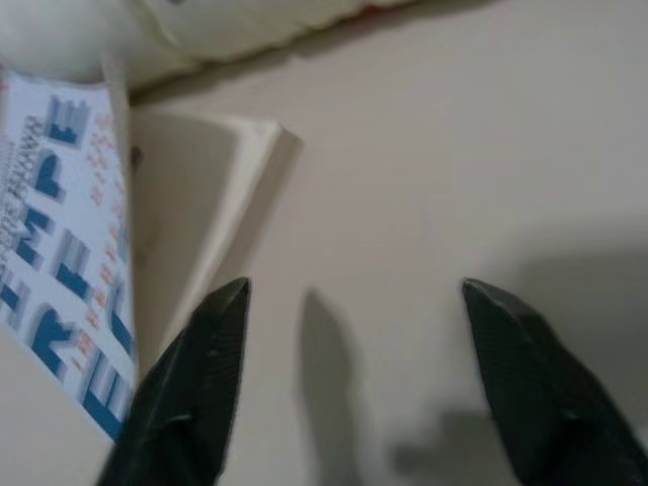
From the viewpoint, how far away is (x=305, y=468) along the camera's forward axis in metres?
0.12

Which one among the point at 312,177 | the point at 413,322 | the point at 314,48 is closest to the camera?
the point at 413,322

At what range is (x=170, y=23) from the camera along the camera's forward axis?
181 mm

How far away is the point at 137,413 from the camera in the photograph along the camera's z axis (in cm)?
6.6

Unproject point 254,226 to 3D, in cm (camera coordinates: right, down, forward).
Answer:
(-2.6, -0.5, 15.7)

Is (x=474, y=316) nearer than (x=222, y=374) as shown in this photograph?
No

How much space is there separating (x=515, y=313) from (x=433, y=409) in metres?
0.04

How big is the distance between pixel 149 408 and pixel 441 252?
0.296 ft

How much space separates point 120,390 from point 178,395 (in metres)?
0.09

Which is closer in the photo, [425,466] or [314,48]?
[425,466]

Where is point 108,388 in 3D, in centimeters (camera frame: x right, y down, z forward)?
(-7.6, 5.2, 14.5)

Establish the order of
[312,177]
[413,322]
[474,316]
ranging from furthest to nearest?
1. [312,177]
2. [413,322]
3. [474,316]

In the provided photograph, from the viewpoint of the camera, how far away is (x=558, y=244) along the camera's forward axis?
11.3 cm

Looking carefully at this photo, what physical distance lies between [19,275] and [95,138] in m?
0.09

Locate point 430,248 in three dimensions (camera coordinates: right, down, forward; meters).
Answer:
(0.033, 0.003, 0.128)

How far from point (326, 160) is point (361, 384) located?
8.1cm

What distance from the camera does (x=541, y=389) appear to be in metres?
0.07

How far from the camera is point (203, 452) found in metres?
0.07

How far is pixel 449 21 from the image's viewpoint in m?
0.16

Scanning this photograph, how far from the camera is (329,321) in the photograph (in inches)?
5.29

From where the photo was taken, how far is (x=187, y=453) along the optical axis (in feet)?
0.22

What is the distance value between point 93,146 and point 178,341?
125mm

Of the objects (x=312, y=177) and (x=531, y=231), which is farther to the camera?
(x=312, y=177)
